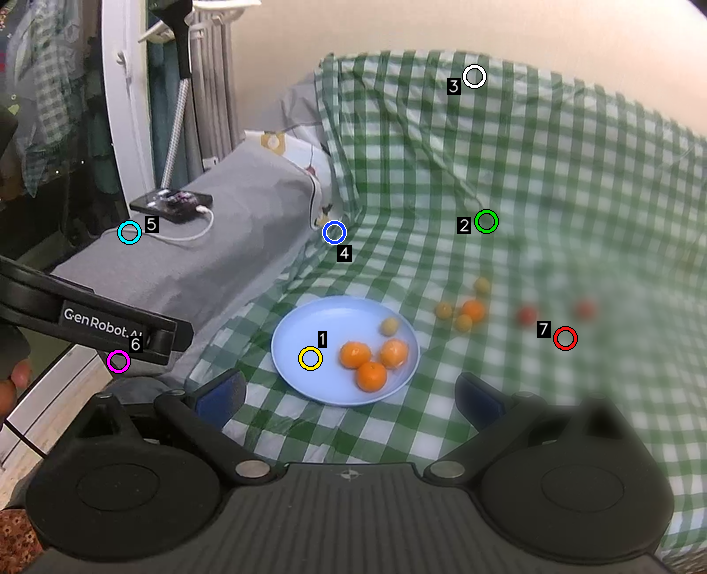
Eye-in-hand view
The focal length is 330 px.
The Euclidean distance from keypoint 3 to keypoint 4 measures 49 centimetres.
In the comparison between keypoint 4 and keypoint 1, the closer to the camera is keypoint 1.
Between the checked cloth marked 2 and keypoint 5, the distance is 68 centimetres.
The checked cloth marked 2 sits 67 centimetres from the camera.
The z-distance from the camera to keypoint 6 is 32 centimetres.
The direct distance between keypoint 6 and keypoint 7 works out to 65 centimetres.
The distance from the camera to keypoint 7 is 47 centimetres.
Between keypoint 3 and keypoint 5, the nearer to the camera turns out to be keypoint 5.
